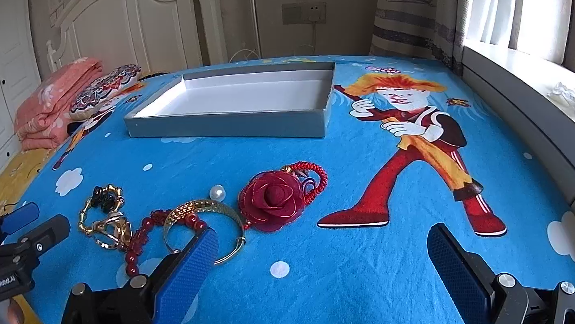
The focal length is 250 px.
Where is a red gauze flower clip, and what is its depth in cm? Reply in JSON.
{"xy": [273, 201], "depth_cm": 16.7}
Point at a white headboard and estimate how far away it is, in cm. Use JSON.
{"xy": [153, 37], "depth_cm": 88.8}
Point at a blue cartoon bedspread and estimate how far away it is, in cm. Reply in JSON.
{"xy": [320, 318], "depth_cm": 12.4}
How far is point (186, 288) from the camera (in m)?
0.07
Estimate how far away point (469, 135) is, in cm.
26.3
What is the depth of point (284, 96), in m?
0.35
